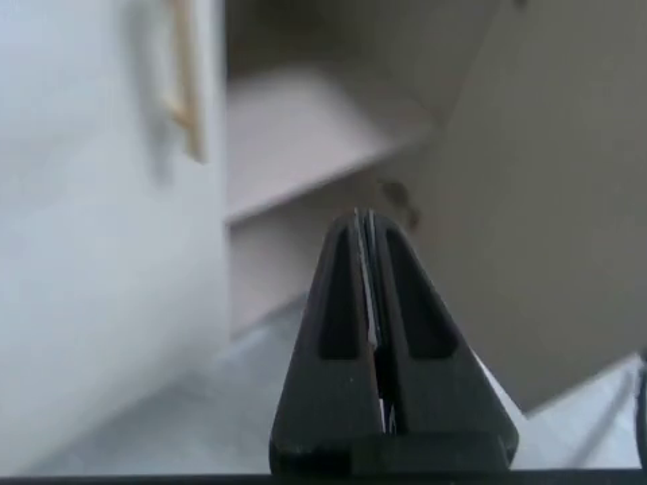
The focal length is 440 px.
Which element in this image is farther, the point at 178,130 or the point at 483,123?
the point at 483,123

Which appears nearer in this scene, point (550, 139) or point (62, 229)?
point (62, 229)

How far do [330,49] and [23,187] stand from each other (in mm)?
559

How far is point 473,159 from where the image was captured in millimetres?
667

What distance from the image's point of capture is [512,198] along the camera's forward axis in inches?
25.54

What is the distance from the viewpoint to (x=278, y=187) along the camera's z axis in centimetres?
52.4

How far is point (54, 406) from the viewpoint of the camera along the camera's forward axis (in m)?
0.52

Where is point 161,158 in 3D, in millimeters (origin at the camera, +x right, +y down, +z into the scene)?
(-132, -69, 362)

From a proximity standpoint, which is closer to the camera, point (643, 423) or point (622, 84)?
point (622, 84)

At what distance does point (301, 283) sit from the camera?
31.66 inches

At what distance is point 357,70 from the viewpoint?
719mm

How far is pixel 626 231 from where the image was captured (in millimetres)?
545

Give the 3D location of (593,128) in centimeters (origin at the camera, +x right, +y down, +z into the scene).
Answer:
(32.4, -13.6, 51.8)

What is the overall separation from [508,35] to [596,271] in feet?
1.11

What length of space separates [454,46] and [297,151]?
0.26m

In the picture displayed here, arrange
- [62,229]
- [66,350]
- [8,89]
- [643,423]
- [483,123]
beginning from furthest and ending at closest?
[643,423], [483,123], [66,350], [62,229], [8,89]

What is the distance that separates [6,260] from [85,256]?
0.194ft

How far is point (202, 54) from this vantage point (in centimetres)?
30.8

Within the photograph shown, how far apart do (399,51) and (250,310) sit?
481 mm

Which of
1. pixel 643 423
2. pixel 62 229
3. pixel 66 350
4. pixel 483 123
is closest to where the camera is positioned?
pixel 62 229

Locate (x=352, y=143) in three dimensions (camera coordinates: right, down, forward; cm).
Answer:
(4.1, -13.6, 60.9)

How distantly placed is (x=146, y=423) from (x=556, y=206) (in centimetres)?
70.8

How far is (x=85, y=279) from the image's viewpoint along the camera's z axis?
0.40 m
